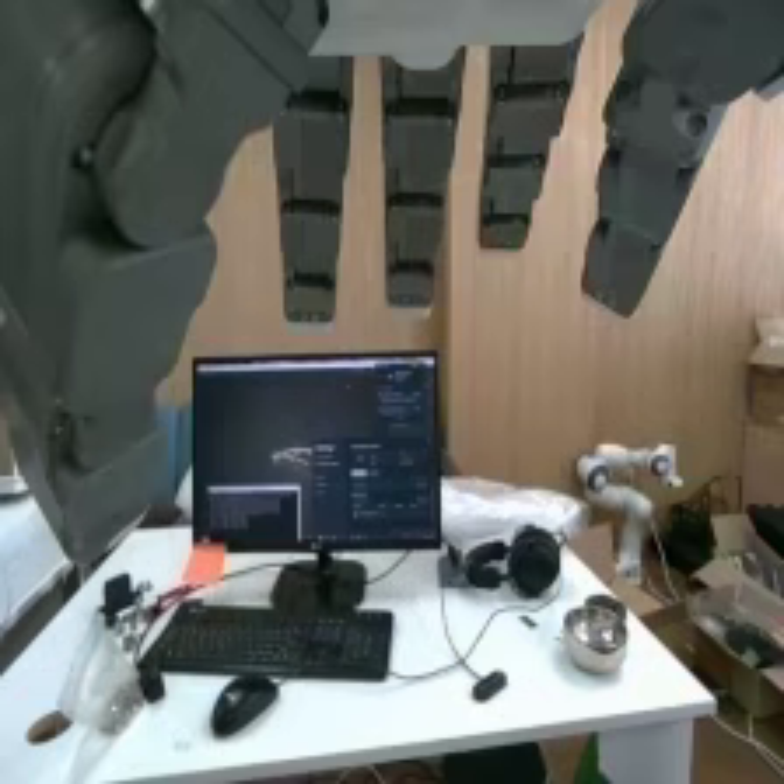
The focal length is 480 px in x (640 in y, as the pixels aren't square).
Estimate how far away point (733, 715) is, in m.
1.894
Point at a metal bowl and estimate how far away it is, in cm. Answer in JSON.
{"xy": [593, 638], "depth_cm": 84.2}
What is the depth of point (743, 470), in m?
3.054
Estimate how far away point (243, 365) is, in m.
1.048
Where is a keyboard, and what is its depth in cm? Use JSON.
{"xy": [201, 638], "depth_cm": 89.7}
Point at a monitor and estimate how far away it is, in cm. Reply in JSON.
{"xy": [292, 453], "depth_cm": 104.3}
